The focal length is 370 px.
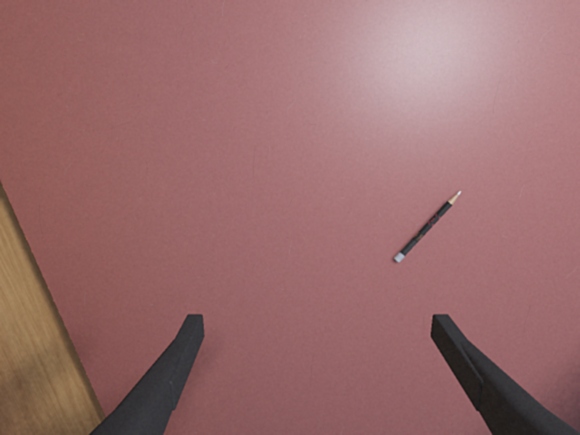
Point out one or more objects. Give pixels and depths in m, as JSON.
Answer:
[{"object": "pencil", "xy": [425, 228], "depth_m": 0.392}]

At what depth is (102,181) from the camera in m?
0.40

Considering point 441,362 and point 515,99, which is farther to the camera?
point 441,362

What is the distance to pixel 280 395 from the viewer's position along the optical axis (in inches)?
17.96

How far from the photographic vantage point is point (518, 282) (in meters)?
0.41

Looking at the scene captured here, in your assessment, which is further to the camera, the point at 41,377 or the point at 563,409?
the point at 41,377

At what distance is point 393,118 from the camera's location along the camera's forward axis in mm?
374

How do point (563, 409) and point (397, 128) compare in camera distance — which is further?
point (563, 409)

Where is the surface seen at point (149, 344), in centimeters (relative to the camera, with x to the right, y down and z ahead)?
(-17.0, 15.5, 44.6)

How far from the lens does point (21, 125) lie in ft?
1.28

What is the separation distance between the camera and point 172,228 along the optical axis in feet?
1.35

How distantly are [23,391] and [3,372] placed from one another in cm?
3.7

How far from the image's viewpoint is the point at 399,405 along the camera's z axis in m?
0.45

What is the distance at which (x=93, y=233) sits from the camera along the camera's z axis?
416 mm

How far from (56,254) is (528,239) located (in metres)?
0.53

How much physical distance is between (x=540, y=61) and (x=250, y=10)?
0.938ft

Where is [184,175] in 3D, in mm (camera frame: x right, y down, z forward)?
(-114, -45, 396)

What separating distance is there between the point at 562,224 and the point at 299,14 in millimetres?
350
